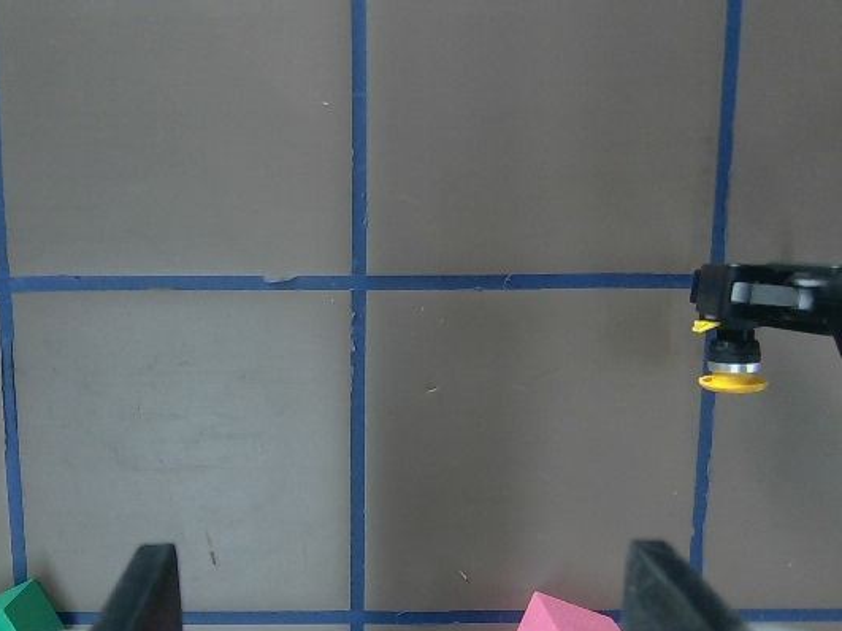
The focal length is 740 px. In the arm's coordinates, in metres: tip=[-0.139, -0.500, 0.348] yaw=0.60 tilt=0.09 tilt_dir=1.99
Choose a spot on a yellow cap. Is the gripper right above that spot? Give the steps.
Yellow cap: at (720, 381)
Spot straight below the gripper: (368, 377)
Gap right in the image ≈ 0.206 m
Gap up in the image ≈ 0.002 m
Image right, in the arm's axes = (cos(yaw), sin(yaw)) = (cos(0.60), sin(0.60)) = (0.825, 0.565)
Image up, in the arm's axes = (-sin(yaw), cos(yaw)) = (-0.565, 0.825)
Move = gap right × image right + gap up × image up = 0.206 × (0.825, 0.565) + 0.002 × (-0.565, 0.825) = (0.169, 0.118) m
Target = tip + move = (-0.139, -0.500) + (0.169, 0.118) = (0.030, -0.382) m
Distance to move = √(0.169² + 0.118²) = 0.206 m
Lined up (within 0.02 m)? 0.206 ≥ 0.02, so no
